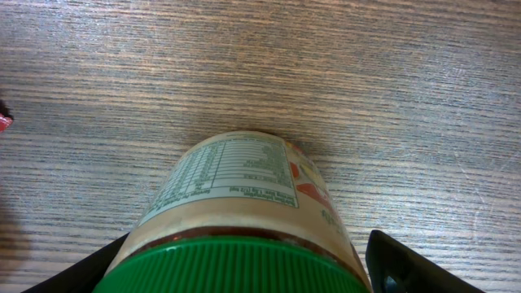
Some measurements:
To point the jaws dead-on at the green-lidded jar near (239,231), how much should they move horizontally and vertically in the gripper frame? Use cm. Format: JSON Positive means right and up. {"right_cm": -0.4, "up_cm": 3.0}
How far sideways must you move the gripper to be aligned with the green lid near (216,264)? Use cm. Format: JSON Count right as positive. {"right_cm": -0.8}
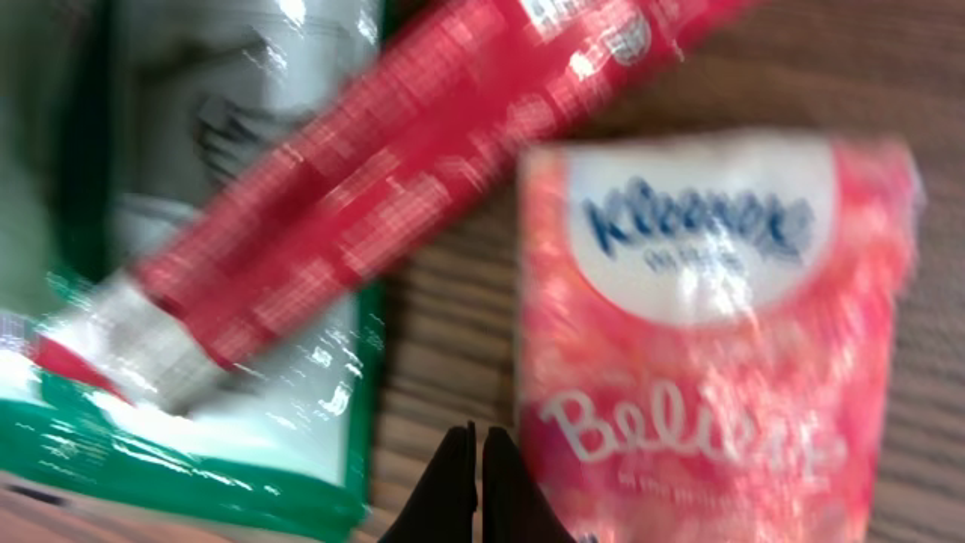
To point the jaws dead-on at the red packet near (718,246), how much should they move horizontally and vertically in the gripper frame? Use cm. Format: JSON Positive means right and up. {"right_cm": 3.6, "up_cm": 4.4}
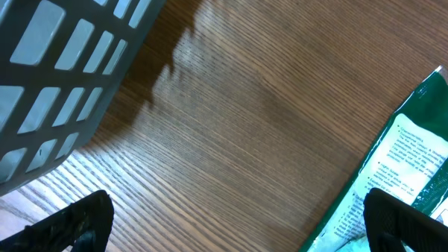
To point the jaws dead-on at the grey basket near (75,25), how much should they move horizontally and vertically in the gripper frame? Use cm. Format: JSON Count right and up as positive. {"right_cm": -8.4, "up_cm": 6.1}
